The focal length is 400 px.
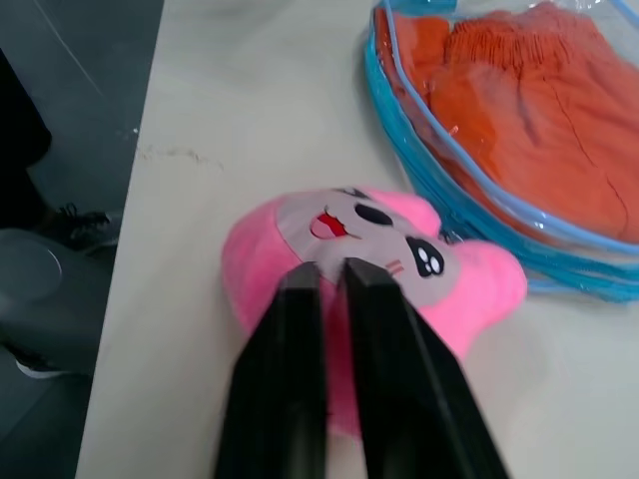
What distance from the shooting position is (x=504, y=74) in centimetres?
23.0

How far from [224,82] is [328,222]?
0.618 feet

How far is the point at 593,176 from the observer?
19.0cm

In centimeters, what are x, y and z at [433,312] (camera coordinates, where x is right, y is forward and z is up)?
(3.4, 11.0, -2.1)

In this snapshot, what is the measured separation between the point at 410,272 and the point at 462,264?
0.081 feet

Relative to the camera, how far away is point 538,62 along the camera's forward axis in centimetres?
23.6

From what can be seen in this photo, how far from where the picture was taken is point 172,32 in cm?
30.3

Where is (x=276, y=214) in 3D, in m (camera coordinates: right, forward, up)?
(-0.012, 0.128, 0.008)

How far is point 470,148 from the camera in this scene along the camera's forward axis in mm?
191

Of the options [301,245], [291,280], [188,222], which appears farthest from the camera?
[188,222]

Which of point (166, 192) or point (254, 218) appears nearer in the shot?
point (254, 218)

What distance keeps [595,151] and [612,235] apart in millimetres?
49

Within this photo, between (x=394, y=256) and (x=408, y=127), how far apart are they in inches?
4.17

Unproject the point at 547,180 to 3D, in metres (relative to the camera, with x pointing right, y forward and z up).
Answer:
(0.113, 0.188, 0.028)

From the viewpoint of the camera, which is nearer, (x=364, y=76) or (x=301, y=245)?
(x=301, y=245)

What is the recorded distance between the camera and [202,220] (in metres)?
0.197

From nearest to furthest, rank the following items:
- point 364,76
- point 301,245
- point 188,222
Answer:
point 301,245 < point 188,222 < point 364,76

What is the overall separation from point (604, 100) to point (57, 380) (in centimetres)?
98.1

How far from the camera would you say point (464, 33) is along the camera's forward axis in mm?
255

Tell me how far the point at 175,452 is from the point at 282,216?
0.086 metres

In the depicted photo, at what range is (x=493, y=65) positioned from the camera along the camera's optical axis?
234mm

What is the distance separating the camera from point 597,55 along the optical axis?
0.244 m
